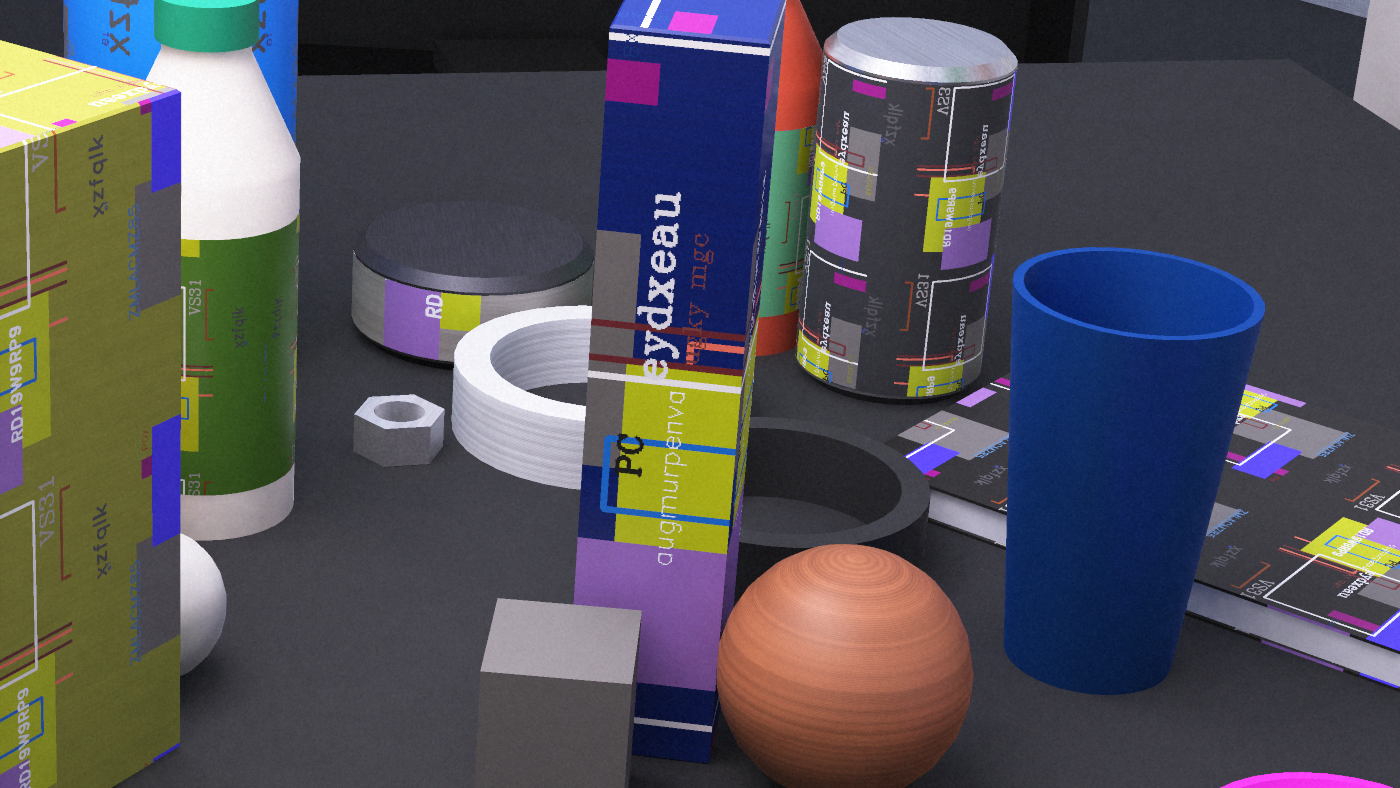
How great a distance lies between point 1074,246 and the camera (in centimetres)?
116.6

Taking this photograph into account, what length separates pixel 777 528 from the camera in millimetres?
907

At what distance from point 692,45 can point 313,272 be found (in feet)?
1.351

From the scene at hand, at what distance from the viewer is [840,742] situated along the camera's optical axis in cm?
72.4

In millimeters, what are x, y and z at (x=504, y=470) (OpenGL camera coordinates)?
(-63, -25, -930)

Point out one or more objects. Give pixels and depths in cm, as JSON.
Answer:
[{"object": "cup", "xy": [1115, 455], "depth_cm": 78.6}, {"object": "ball", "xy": [844, 670], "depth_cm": 72.1}]

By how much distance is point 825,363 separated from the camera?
1004 mm

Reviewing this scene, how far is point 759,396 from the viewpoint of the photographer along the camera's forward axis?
3.287 feet

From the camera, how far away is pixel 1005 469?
930mm

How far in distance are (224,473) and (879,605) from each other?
0.763 feet

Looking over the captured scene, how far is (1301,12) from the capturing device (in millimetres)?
3900

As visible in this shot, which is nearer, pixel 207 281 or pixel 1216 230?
pixel 207 281

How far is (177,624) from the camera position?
0.744 meters

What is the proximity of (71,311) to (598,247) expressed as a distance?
0.130 metres

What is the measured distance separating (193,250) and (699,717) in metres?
0.205

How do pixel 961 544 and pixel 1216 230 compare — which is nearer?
pixel 961 544

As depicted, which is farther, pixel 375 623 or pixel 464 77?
pixel 464 77

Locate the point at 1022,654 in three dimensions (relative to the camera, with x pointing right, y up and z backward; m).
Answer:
(0.092, -0.075, -0.830)
